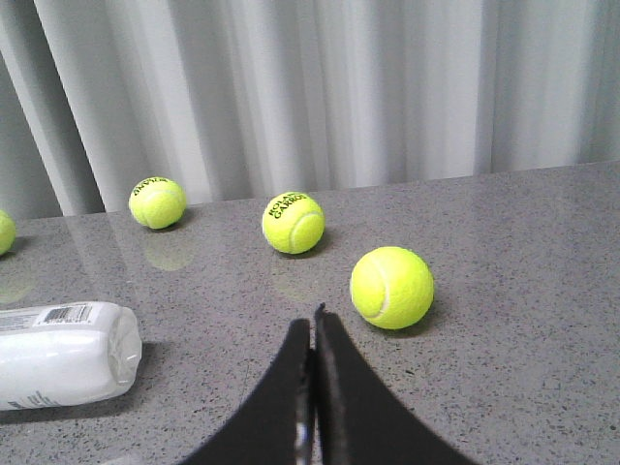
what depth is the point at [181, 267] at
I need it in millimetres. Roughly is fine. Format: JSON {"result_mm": 532}
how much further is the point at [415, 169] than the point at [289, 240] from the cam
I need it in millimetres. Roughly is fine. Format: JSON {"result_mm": 203}
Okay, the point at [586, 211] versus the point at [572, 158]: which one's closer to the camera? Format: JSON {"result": "point at [586, 211]"}
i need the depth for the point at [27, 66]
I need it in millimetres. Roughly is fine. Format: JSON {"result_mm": 632}
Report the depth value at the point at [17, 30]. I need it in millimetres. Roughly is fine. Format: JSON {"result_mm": 613}
